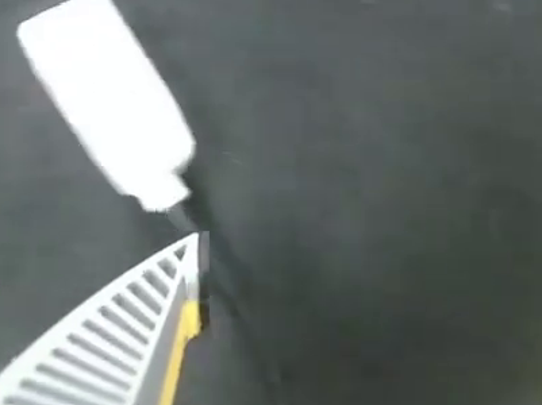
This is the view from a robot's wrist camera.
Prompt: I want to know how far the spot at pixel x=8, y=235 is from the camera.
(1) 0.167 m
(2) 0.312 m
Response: (1) 0.167 m

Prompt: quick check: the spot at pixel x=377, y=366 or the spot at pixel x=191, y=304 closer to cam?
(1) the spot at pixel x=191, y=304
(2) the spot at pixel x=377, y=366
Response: (1) the spot at pixel x=191, y=304

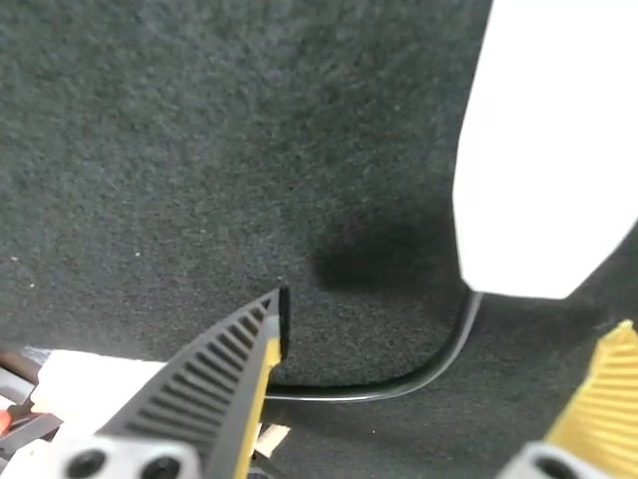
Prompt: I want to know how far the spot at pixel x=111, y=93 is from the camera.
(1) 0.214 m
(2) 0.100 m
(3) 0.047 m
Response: (2) 0.100 m

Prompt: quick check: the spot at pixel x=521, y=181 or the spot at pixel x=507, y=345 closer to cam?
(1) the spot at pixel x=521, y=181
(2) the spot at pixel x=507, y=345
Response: (1) the spot at pixel x=521, y=181

